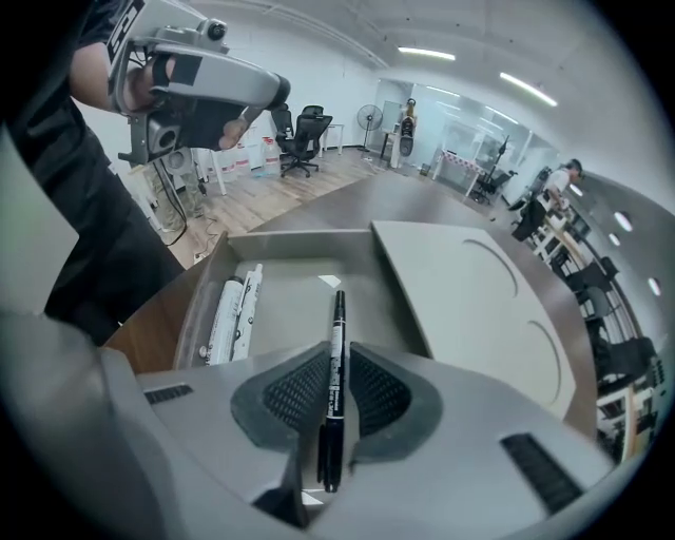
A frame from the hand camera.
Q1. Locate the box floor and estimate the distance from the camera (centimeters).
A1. (x=296, y=307), 13.0cm

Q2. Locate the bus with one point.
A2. I can't spot any bus.

